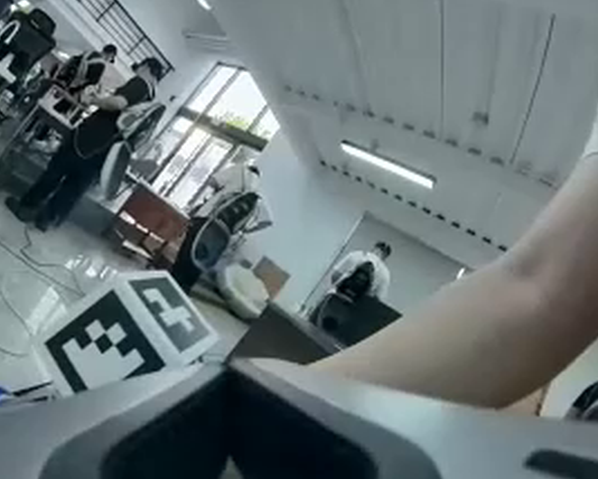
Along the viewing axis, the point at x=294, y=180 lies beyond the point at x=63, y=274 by three hundred forty-nine centimetres.
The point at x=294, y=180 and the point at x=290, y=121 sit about one hundred two centimetres from each other.
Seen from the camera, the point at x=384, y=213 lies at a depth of four hundred eighty centimetres.
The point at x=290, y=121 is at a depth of four hundred fifty-three centimetres.
